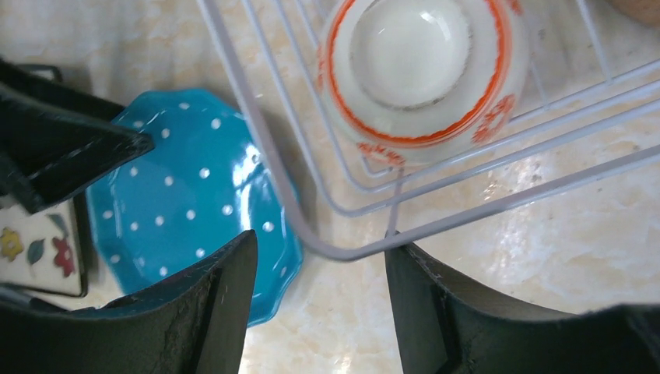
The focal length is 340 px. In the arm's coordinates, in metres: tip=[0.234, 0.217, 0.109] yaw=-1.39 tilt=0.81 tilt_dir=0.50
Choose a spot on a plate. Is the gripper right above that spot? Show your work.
Plate: at (173, 204)
Going straight down, the gripper lands at: (365, 203)
Offset right in the picture ≈ -0.159 m
Offset up in the picture ≈ -0.008 m
Picture right, in the arm's axes = (cos(yaw), sin(yaw)) = (cos(-1.39), sin(-1.39)) = (0.180, -0.984)
Picture up, in the arm's axes = (-sin(yaw), cos(yaw)) = (0.984, 0.180)
Move = offset right × picture right + offset up × picture up = -0.159 × (0.180, -0.984) + (-0.008) × (0.984, 0.180) = (-0.036, 0.155) m
Target = tip + move = (0.234, 0.217) + (-0.036, 0.155) = (0.198, 0.372) m
Length of the move = √((-0.036)² + 0.155²) = 0.159 m
Lined up (within 0.02 m)? 0.159 ≥ 0.02, so no
